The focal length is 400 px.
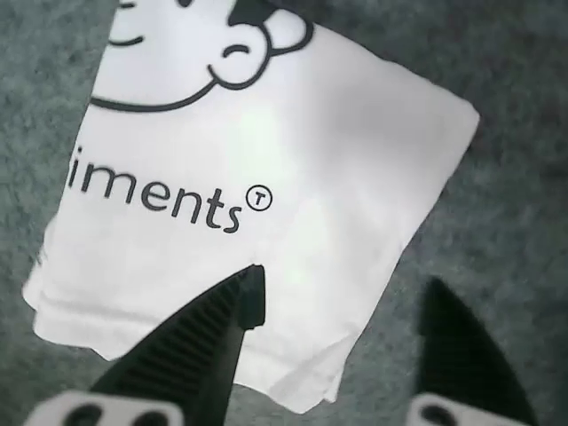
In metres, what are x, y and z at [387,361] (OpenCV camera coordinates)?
(0.049, 0.076, 0.207)

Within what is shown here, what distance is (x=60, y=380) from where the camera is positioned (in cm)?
22.9

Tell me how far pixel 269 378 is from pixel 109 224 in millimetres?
113

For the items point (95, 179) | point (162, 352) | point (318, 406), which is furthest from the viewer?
point (318, 406)

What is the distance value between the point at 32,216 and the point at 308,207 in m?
0.142

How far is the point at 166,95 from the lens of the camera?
0.171 m

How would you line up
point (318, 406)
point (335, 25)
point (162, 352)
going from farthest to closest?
point (318, 406) → point (335, 25) → point (162, 352)

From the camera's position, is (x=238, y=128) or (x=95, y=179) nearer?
(x=238, y=128)

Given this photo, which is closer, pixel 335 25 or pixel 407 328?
pixel 335 25

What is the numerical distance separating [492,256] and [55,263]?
0.702 feet

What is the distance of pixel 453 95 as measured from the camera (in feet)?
0.562

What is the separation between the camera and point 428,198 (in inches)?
7.21

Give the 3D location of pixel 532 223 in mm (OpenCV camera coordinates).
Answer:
(109, 4, 182)

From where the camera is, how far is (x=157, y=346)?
92 mm

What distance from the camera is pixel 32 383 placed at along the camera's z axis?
0.232 m

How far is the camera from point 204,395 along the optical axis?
0.082 meters

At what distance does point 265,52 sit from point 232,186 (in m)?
0.058

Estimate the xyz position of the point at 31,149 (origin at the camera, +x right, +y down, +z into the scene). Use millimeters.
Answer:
(-127, -31, 195)

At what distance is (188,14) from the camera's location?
17.0cm

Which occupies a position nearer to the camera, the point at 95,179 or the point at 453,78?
the point at 453,78

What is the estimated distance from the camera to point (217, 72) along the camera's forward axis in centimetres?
16.7

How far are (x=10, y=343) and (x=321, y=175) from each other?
20.2 cm

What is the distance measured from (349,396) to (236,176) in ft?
0.435
